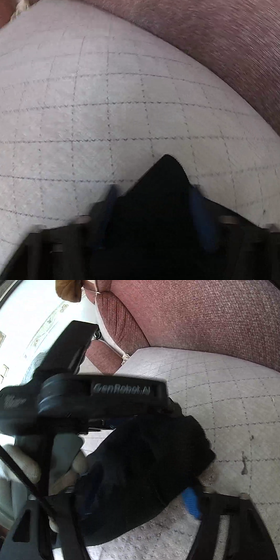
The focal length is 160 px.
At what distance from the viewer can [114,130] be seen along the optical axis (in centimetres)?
14.3

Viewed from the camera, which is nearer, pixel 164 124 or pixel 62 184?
pixel 62 184

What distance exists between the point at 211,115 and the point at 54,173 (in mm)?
164

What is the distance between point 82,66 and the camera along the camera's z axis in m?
0.162

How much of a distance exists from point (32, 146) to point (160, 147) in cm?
12.3

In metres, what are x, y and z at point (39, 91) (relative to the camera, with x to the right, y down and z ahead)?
(-0.112, -0.053, 0.149)

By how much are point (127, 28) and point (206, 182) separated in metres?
0.224

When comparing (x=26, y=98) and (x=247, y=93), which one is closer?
(x=26, y=98)

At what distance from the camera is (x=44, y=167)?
0.128 metres

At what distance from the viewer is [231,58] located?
16.6 centimetres

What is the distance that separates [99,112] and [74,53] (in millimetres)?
95

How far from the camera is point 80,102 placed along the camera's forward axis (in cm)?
14.9

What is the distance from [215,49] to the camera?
6.84 inches

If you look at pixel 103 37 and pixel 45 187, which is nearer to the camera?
pixel 45 187

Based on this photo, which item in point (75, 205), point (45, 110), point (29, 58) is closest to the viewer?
point (75, 205)

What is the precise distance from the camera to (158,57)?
6.89 inches

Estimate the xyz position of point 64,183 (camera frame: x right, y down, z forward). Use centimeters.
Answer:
(-6.6, 3.6, 12.6)

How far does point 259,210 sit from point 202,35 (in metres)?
0.230

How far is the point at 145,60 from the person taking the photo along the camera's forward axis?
17.1 centimetres

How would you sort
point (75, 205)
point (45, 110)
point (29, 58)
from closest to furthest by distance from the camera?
point (75, 205) → point (45, 110) → point (29, 58)

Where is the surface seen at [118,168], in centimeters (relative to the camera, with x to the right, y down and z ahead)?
(-1.8, 2.4, 13.4)

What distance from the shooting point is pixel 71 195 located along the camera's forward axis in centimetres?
12.3
